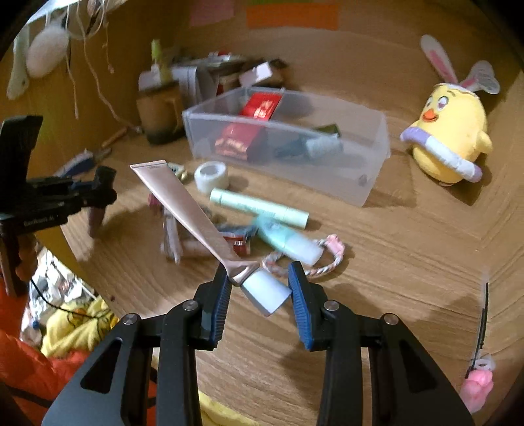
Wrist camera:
Pick the bigger one in real life: the white tape roll or the translucent plastic storage bin near 367,170. -> the translucent plastic storage bin
Measured from the red glossy packet, is the pale blue bottle up or down in the camera frame? -> down
Look at the red glossy packet: is the translucent plastic storage bin near 367,170 to its left or its right in the photo? -> right
right or left: where does the translucent plastic storage bin near 367,170 have to go to get to the mint-green tube? -> left
Which side of the image would the translucent plastic storage bin near 367,170 move toward on its way to the pale blue bottle, the left or the right? -> left
On screen, is the pale cap near 311,146 positioned down or up compared with the pale blue bottle? -> up
Taking the mint-green tube as the starting point, is the red glossy packet up or down in the frame? -> up
